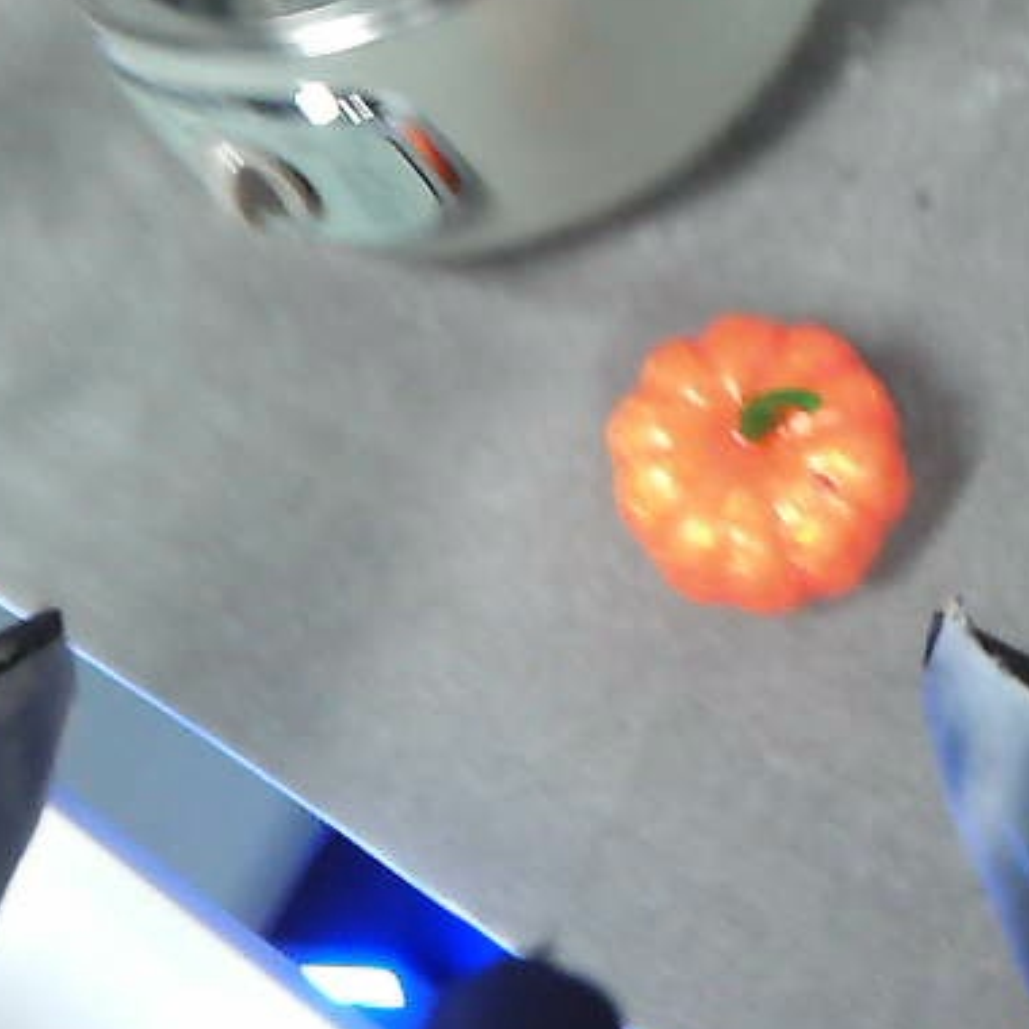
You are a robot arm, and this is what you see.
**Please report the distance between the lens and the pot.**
320 millimetres

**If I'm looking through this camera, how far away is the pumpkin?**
316 millimetres

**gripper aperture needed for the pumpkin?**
77 millimetres

